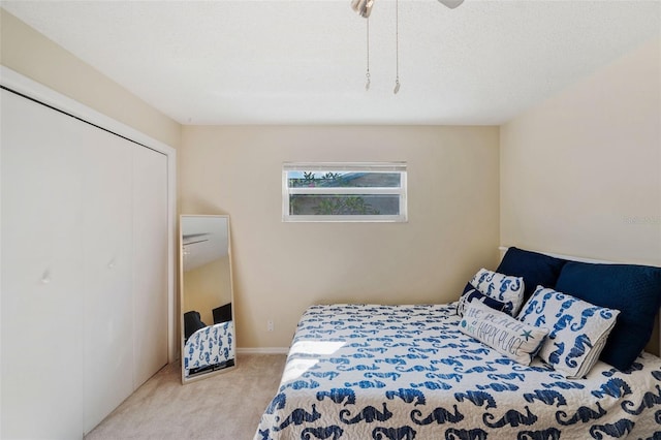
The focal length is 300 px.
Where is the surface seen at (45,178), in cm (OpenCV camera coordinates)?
(-152, -22, 162)

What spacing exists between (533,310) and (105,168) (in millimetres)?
2937

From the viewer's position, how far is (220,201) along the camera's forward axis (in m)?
2.99

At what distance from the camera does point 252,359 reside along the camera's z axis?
287cm

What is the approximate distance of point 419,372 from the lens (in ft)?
5.29

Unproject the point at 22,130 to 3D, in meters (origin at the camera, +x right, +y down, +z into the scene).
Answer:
(-1.53, -0.44, 1.50)

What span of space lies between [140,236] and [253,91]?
1.45 metres

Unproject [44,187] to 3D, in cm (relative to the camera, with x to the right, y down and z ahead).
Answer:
(-152, -17, 161)

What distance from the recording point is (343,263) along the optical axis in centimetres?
301

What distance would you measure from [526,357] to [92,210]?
2746mm

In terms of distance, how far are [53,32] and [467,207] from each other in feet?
10.7

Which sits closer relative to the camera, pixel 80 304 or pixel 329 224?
pixel 80 304

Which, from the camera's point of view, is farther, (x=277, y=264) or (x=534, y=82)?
(x=277, y=264)

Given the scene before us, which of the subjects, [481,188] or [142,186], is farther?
[481,188]

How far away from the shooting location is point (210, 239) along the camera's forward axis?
282 centimetres

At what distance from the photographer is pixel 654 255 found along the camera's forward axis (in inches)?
64.1

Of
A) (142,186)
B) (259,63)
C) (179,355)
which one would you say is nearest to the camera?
(259,63)

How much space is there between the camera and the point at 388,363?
1727 mm

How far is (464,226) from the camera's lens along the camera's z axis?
9.91ft

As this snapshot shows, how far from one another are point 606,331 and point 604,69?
1558 mm

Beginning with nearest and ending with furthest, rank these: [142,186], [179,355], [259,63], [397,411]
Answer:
[397,411]
[259,63]
[142,186]
[179,355]

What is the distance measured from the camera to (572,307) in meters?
1.67

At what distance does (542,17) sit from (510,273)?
5.81 ft
